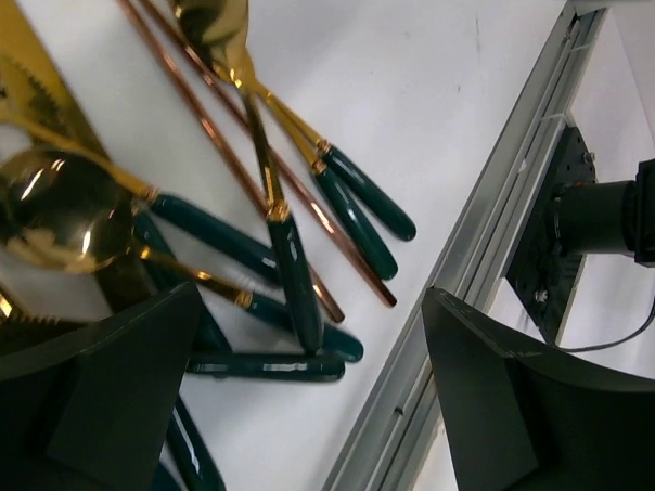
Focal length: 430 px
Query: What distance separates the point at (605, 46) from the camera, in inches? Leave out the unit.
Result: 19.1
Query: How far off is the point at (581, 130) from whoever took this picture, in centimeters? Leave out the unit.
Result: 44.0
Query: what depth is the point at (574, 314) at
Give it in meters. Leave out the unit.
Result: 0.430
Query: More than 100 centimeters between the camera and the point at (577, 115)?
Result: no
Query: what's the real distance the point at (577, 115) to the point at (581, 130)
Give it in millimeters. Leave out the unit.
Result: 17
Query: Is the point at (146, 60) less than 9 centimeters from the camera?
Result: no
